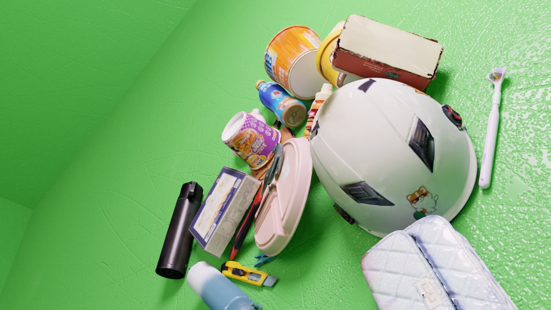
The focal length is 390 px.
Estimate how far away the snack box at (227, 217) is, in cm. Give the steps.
Edges: (245, 172), (202, 248)
Real span parallel to the image plane ≈ 19.8 cm
Apparent span = √((245 − 202)² + (248 − 172)²) = 87 px
Depth = focal length × real span ÷ apparent span = 390 × 19.8 ÷ 87 = 88.8 cm
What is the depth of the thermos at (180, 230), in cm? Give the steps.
Edges: (196, 183), (168, 278)
Real span parallel to the image plane ≈ 25.0 cm
Apparent span = √((196 − 168)² + (278 − 183)²) = 99 px
Depth = focal length × real span ÷ apparent span = 390 × 25.0 ÷ 99 = 98.5 cm
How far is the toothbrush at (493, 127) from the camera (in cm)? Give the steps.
Edges: (497, 67), (481, 187)
Real span parallel to the image plane ≈ 16.7 cm
Apparent span = √((497 − 481)² + (187 − 67)²) = 121 px
Depth = focal length × real span ÷ apparent span = 390 × 16.7 ÷ 121 = 53.8 cm
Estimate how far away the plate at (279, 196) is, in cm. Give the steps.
Edges: (307, 139), (264, 253)
Real span parallel to the image plane ≈ 22.7 cm
Apparent span = √((307 − 264)² + (253 − 139)²) = 122 px
Depth = focal length × real span ÷ apparent span = 390 × 22.7 ÷ 122 = 72.6 cm
